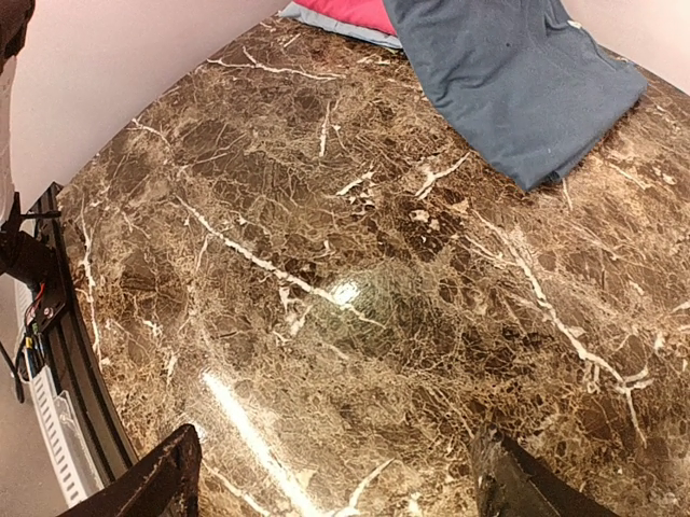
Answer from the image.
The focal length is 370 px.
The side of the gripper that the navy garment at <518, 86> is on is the right.
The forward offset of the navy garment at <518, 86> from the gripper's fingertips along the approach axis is 12 inches.
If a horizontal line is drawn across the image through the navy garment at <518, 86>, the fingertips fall below it.
